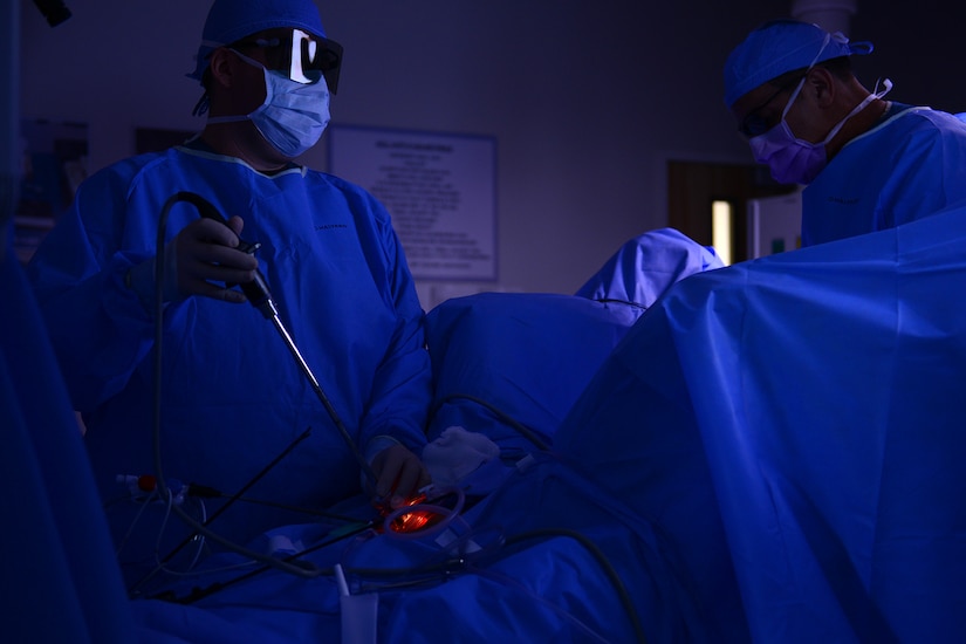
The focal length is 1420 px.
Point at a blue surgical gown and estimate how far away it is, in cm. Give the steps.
Position in the image: (232, 343)
Endpoints: (35, 255), (422, 424)
Size in pixels = sqrt((422 - 35)**2 + (424 - 255)**2) = 422 px
True size ~ 60.9 cm
Distance = focal length * true size / size in pixels = 1420 * 60.9 / 422 = 204.9 cm
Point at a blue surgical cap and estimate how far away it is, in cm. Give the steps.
Position in the image: (781, 54)
Endpoints: (725, 73), (870, 42)
Size in pixels = sqrt((870 - 725)**2 + (73 - 42)**2) = 148 px
True size ~ 26.2 cm
Distance = focal length * true size / size in pixels = 1420 * 26.2 / 148 = 251.4 cm
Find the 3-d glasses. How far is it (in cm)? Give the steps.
Position in the image: (299, 55)
Endpoints: (233, 42), (338, 67)
Size in pixels = sqrt((338 - 233)**2 + (67 - 42)**2) = 108 px
True size ~ 16.9 cm
Distance = focal length * true size / size in pixels = 1420 * 16.9 / 108 = 222.2 cm
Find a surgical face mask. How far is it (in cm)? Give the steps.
Position in the image: (797, 150)
Endpoints: (768, 165), (891, 86)
Size in pixels = sqrt((891 - 768)**2 + (165 - 86)**2) = 146 px
True size ~ 26.5 cm
Distance = focal length * true size / size in pixels = 1420 * 26.5 / 146 = 257.7 cm
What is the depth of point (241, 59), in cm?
222.0
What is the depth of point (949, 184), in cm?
219.9
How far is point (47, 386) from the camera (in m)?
1.361
